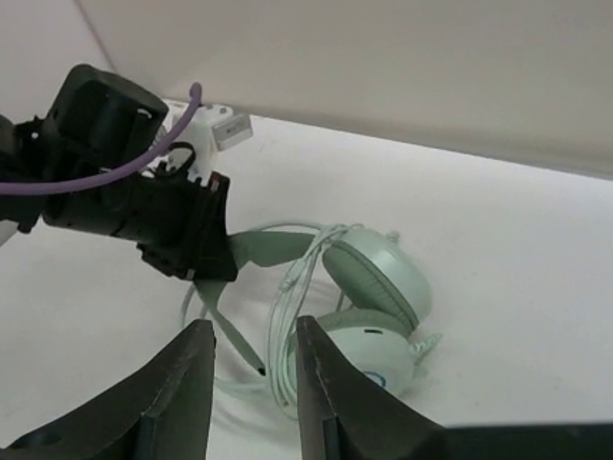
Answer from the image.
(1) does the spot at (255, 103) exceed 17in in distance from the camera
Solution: yes
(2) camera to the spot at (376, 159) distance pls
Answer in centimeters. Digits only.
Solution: 72
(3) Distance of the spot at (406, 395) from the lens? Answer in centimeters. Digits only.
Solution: 49
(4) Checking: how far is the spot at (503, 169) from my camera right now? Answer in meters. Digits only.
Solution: 0.65
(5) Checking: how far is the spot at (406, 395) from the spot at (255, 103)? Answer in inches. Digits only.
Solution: 21
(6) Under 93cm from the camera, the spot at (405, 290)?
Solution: yes
